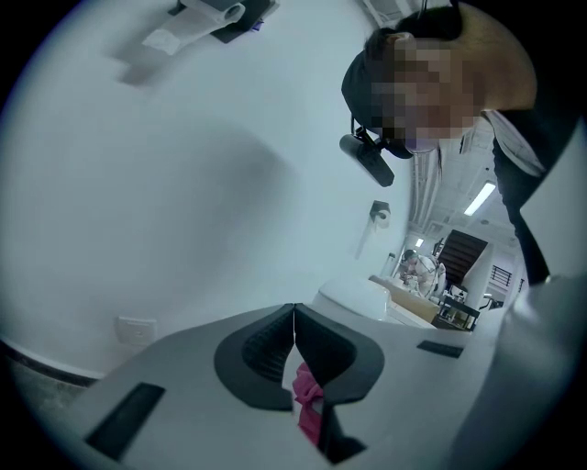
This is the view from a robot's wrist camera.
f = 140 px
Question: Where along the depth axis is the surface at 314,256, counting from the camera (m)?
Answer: About 0.520 metres.

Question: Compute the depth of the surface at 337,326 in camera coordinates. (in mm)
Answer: About 68 millimetres.

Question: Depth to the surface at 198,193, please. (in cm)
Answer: About 21.9 centimetres.

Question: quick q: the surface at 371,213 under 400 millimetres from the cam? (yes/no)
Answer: No.

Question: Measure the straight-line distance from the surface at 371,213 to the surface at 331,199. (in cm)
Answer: About 47.6 centimetres.

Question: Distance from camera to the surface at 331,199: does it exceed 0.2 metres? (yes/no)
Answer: Yes.

